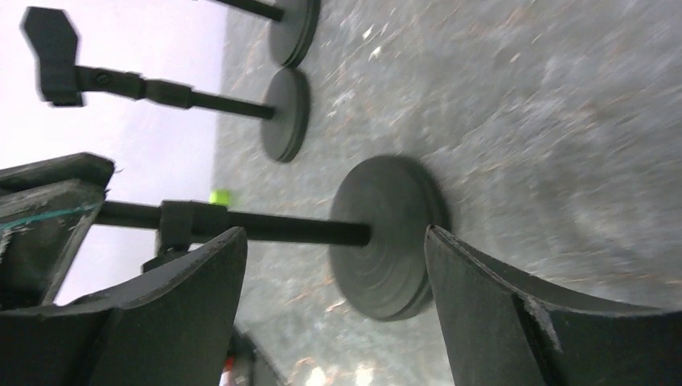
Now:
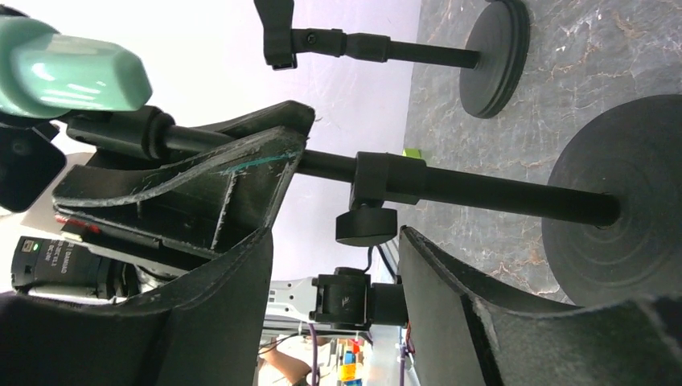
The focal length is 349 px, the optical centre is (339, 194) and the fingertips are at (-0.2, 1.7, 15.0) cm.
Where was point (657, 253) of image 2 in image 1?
[391, 261]
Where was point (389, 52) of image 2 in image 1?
[192, 101]
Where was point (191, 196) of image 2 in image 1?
out of view
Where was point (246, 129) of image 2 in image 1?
[26, 181]
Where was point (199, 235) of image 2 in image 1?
out of view
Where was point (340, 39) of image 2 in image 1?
[138, 84]
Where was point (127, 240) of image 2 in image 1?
out of view
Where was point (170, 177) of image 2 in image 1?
out of view
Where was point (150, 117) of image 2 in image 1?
out of view
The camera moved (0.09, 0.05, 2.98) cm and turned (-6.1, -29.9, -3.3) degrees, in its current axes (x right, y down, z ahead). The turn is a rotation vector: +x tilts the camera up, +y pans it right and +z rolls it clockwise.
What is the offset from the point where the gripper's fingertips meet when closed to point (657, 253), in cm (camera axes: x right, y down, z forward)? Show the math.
Match in image 1: (391, 261)
Lens distortion: small
Corrected for the turn = (391, 261) rotated by (6.1, 29.9, 3.3) degrees = (608, 244)
Disparity in x = 608 - 657 = -49 px
Pixels from centre = 608 - 339 = 269 px
Depth = (focal length * move right - pixels from centre * move ahead) / disparity = (349 * 0.09 - 269 * 2.98) / (-49) = (31.41 - 801.62) / (-49) = -770.21 / (-49) = 15.7 cm
Right of the camera ~ 14.5 cm
Down from the camera ~ 2.7 cm
From the fingertips = (right, down, depth) - fingertips = (14.5, 2.7, 15.7) - (-0.2, 1.7, 15.0) = (14.7, 1.0, 0.7) cm
Between the fingers? no
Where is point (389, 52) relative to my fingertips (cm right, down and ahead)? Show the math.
Match in image 1: (192, 101)
Lens distortion: small
Corrected for the turn = (192, 101) rotated by (6.1, 29.9, 3.3) degrees = (387, 64)
Disparity in y = 64 - 52 = 12 px
Pixels from centre = 64 - 194 = -130 px
Depth = (focal length * move down - pixels from centre * move ahead) / disparity = (349 * 0.05 - (-130) * 2.98) / 12 = (17.45 - (-387.4)) / 12 = 404.85 / 12 = 33.7 cm
Right of the camera = (x - centre x) * depth / focal length = (389 - 339) * 33.7 / 349 = 4.8 cm
Down from the camera = (y - centre y) * depth / focal length = (52 - 194) * 33.7 / 349 = -13.7 cm
From the fingertips = (right, down, depth) - fingertips = (4.8, -13.7, 33.7) - (-0.2, 1.7, 15.0) = (5.0, -15.4, 18.7) cm
Between the fingers? no
